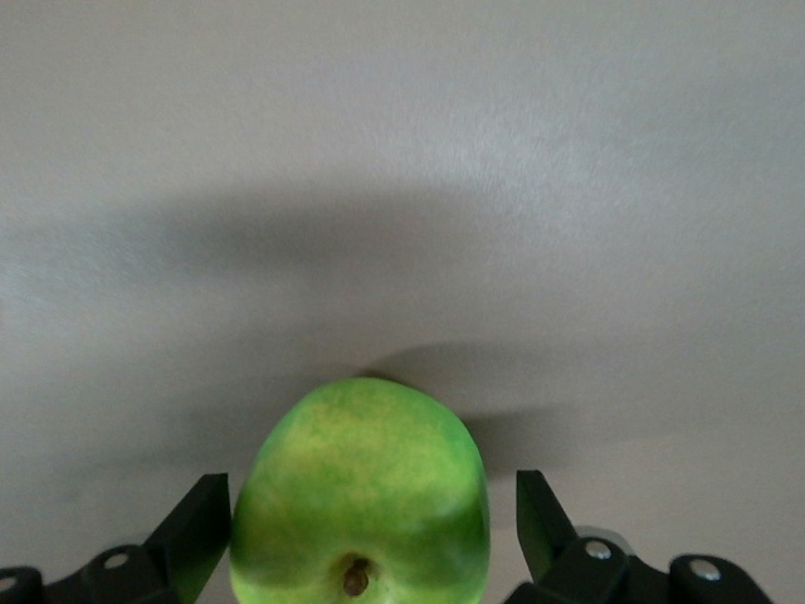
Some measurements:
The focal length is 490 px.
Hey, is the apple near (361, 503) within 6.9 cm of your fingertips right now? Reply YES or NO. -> YES
